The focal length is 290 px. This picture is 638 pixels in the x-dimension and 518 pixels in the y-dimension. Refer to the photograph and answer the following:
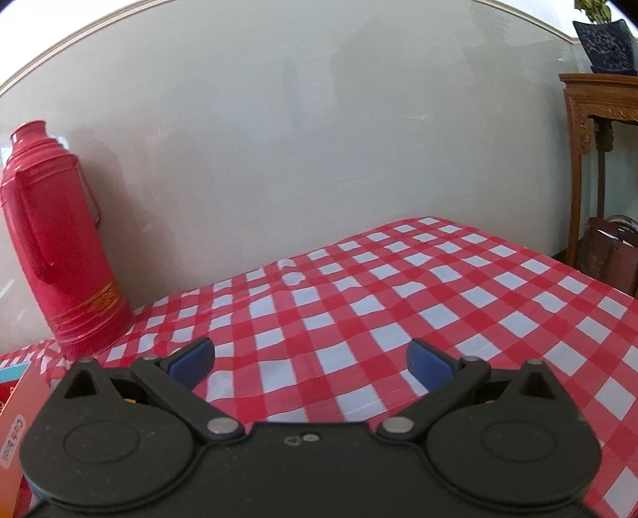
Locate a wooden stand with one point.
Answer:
[601, 169]

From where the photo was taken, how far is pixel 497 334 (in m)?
0.234

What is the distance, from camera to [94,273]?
0.356m

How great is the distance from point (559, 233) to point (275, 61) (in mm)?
999

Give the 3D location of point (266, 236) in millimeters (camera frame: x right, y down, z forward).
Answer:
(-80, -62, 524)

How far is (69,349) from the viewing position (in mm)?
333

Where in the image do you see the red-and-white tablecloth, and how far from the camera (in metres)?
(379, 295), 0.352 metres

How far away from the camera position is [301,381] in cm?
25.0

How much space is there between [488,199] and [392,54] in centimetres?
40.4

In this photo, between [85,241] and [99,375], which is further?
[85,241]

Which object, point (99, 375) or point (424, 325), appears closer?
point (99, 375)

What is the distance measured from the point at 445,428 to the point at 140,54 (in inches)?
24.05

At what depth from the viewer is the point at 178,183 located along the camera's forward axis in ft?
1.492

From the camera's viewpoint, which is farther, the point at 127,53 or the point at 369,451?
the point at 127,53

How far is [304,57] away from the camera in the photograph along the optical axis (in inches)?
17.02

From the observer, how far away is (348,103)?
0.480 m

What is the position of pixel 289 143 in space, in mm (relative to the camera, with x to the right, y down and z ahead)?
(-38, -221, 482)

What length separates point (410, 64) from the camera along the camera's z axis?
1.557ft

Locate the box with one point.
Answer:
(16, 430)

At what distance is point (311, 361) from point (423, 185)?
457 millimetres
